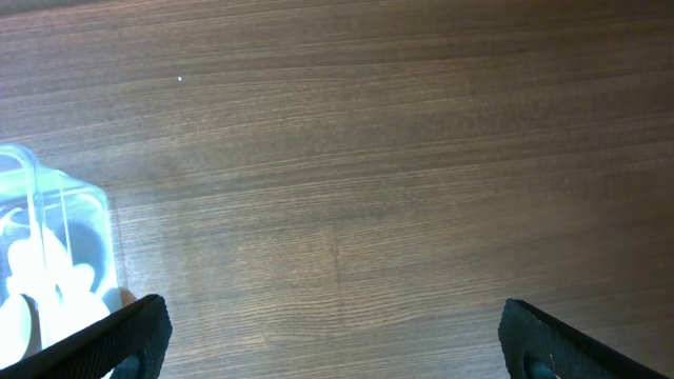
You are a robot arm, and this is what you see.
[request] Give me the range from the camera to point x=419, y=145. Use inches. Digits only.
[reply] 13.9
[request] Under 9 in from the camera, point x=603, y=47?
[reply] No
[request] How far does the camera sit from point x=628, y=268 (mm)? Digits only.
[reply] 337
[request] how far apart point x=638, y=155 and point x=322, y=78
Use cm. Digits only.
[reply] 34.6
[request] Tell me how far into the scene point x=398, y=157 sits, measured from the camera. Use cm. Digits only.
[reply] 35.1
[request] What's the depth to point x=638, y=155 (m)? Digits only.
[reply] 0.360
